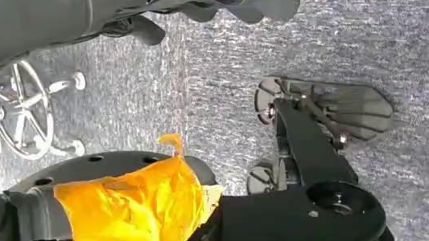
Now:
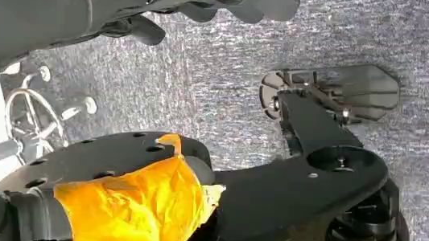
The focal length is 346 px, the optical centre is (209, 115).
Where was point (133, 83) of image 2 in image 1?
[126, 65]
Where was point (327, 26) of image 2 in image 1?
[332, 41]
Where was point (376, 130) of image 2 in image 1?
[363, 149]
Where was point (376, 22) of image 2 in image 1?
[381, 45]
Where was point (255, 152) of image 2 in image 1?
[241, 152]
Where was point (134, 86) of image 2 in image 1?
[127, 68]
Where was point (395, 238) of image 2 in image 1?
out of view
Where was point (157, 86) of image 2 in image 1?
[151, 72]
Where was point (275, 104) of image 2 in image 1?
[270, 111]
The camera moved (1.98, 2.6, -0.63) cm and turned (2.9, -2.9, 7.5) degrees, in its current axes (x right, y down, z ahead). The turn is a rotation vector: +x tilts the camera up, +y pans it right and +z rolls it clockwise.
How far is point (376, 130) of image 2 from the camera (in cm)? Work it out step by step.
Match in image 1: (363, 149)
Lens distortion: small
Corrected for the turn = (363, 149) rotated by (-2.9, 2.9, -7.5) degrees = (390, 146)
Parallax in y = 146 − 130 = 16 px
Pixels from centre = 146 − 115 = 31 px
Depth = (focal length × move down − pixels from centre × move ahead) ÷ parallax = (346 × 2.6 − 31 × (-0.63)) ÷ 16 = (899.6 − (-19.53)) ÷ 16 = 919.13 ÷ 16 = 57.4 cm
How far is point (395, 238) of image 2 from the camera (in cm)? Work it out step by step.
Match in image 1: out of view, so can't triangulate
Depth ≈ 20.8 cm
